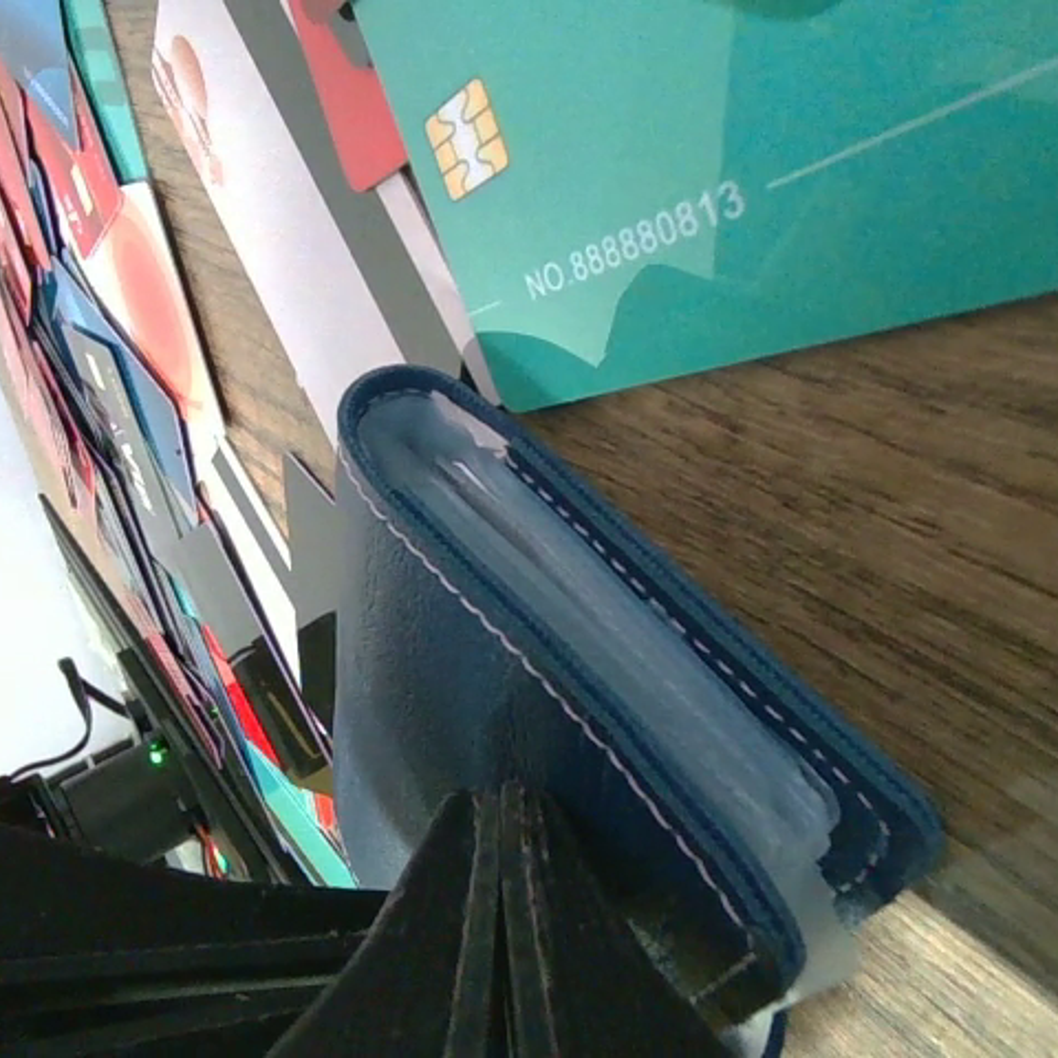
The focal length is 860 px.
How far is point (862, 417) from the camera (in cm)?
6.4
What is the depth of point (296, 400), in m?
0.153
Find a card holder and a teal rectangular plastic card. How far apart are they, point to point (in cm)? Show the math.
Card holder: pixel (523, 640), depth: about 8.1 cm
Teal rectangular plastic card: pixel (671, 186), depth: about 6.7 cm
Gap across the image: about 3.9 cm
Depth gap = 8.1 - 6.7 = 1.4 cm
Straight-line distance = sqrt(gap across the image^2 + depth gap^2) = sqrt(3.9^2 + 1.4^2) = 4.1 cm
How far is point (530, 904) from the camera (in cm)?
6.9
